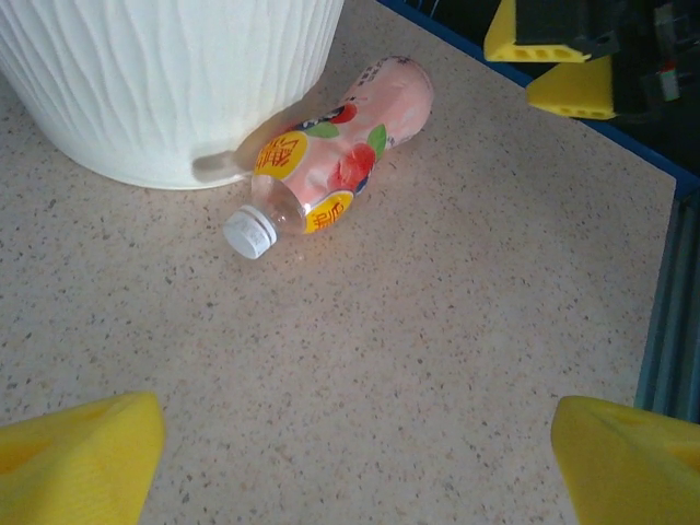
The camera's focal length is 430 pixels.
Need depth of the spot at <547, 341> from the camera. In metres, please. Tell me briefly. Answer: 0.319m or so.
Need depth of the pink bottle at <333, 159> from the camera. In metres, please. Tell me briefly. Answer: 0.273m or so.
Need depth of the spot at <119, 174> from the camera. In metres, please. Tell me briefly. Answer: 0.291m or so.
Need depth of the spot at <444, 445> from the camera. In metres, please. Tell me briefly. Answer: 0.267m or so.
Need depth of the spot at <238, 368> from the camera. In metres, please. Tell me briefly. Answer: 0.261m or so.
